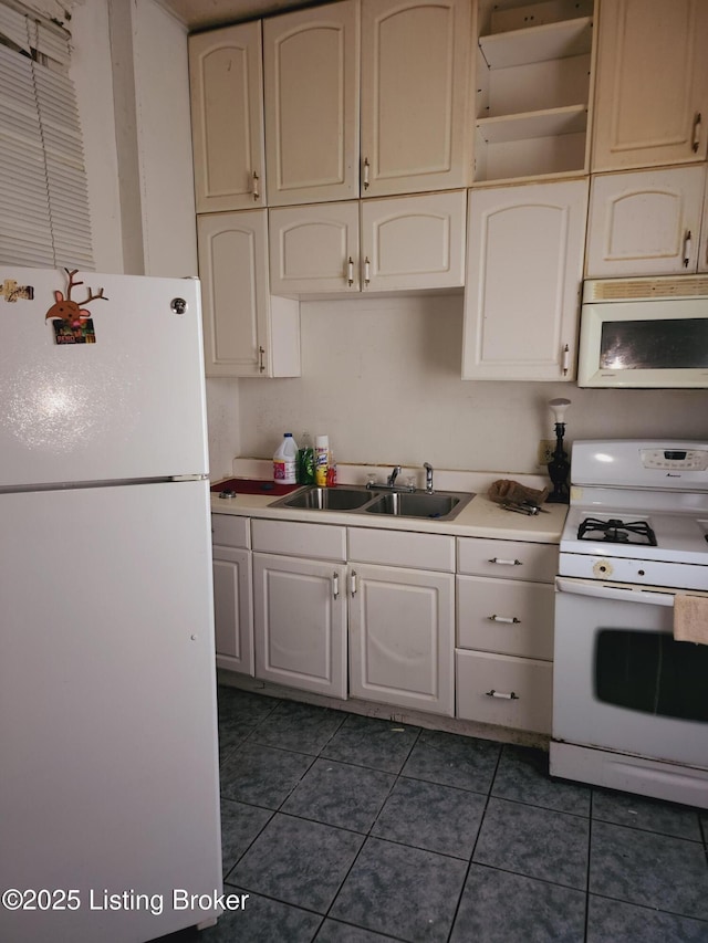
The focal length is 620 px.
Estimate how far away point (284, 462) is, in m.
2.908
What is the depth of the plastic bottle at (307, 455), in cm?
293.8
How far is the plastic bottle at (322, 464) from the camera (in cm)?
288.9
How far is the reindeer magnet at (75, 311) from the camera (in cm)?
130.6
